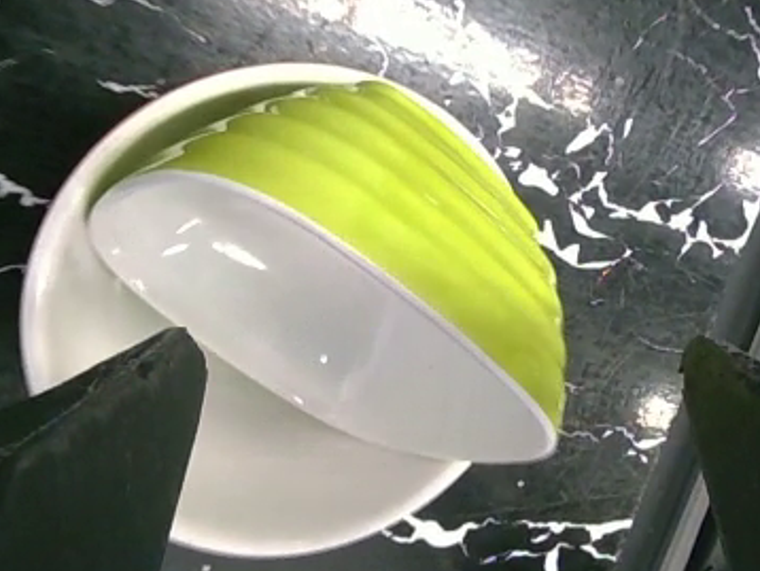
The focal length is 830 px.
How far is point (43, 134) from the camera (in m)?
0.213
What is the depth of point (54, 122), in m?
0.213
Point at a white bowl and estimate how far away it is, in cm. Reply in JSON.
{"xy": [281, 485], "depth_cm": 20.6}
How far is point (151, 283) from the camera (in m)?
0.179
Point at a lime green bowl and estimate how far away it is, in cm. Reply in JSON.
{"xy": [400, 232], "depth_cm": 14.2}
